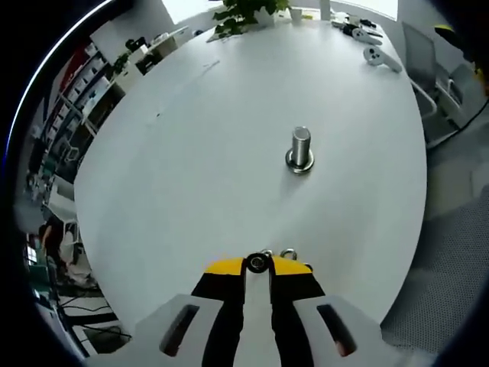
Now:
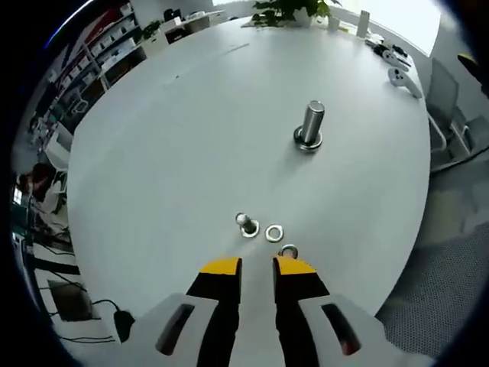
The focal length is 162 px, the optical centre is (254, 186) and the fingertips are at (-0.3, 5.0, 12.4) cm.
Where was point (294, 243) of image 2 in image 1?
[294, 249]
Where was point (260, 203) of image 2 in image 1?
[265, 229]
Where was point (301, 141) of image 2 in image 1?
[293, 164]
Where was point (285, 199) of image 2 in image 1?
[288, 221]
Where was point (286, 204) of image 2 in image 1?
[290, 226]
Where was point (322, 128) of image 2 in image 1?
[311, 147]
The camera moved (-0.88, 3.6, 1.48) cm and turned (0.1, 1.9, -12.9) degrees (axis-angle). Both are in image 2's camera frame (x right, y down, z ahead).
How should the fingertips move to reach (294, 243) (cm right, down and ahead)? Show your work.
Match in image 1: (294, 249)
Lens distortion: too large to triangulate
Depth ≈ 15.4 cm
Right of the camera ≈ 4.0 cm
Down from the camera ≈ 5.7 cm
Offset = (right, down, depth) − fingertips = (4.0, 5.7, 15.4) − (-0.3, 5.0, 12.4) = (4.3, 0.7, 3.0) cm
Between the fingers? no
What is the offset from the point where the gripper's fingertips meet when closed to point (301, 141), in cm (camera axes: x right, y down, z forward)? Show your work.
Match in image 1: (293, 164)
Lens distortion: too large to triangulate
Depth ≈ 18.0 cm
Right of the camera ≈ 5.5 cm
Down from the camera ≈ -5.4 cm
Offset = (right, down, depth) − fingertips = (5.5, -5.4, 18.0) − (-0.3, 5.0, 12.4) = (5.8, -10.4, 5.6) cm
Between the fingers? no
